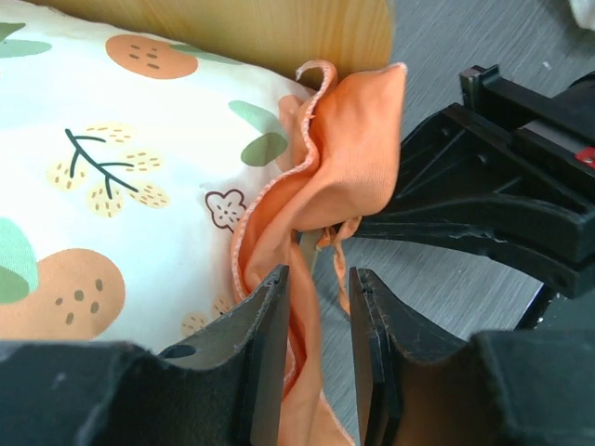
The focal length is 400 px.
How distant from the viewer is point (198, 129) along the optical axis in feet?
0.577

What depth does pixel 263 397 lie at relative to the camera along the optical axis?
78 mm

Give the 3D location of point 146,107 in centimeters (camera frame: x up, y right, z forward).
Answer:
(4.7, -6.1, 17.0)

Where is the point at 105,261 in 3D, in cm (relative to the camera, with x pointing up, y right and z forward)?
(-1.4, -6.7, 14.8)

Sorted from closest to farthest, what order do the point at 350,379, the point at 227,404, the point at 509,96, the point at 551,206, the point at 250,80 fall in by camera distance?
the point at 227,404
the point at 551,206
the point at 509,96
the point at 250,80
the point at 350,379

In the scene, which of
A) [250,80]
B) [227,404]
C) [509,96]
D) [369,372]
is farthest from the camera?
[250,80]

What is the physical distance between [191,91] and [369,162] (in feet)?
0.273

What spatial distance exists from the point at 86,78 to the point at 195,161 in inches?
2.05

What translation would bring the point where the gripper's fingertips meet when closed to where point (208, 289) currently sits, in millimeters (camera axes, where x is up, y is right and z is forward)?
(-9, -47, 23)

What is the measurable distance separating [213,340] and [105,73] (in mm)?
138

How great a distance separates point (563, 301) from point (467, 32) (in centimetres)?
23.6

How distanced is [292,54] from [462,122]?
0.297 feet

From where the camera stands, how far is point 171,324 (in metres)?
0.158

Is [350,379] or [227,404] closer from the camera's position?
[227,404]

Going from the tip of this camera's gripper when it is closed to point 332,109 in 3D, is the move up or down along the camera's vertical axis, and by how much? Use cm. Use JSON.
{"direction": "up", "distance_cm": 6.8}

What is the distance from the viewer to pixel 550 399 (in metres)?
0.030

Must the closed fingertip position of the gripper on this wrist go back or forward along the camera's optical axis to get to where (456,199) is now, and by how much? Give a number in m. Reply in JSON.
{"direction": "forward", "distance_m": 0.021}

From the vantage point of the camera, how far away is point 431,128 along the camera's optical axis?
0.670 ft

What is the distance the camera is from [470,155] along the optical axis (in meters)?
0.188

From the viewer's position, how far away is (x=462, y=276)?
0.297 meters

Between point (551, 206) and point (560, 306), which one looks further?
point (560, 306)

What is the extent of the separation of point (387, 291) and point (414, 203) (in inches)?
3.35

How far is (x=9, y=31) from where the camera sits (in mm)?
173

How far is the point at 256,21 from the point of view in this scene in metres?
0.186

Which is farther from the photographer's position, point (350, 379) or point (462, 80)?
point (350, 379)

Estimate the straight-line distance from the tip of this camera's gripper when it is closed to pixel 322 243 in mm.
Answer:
55

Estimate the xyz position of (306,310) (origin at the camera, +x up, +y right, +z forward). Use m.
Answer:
(-0.039, 0.004, 0.177)
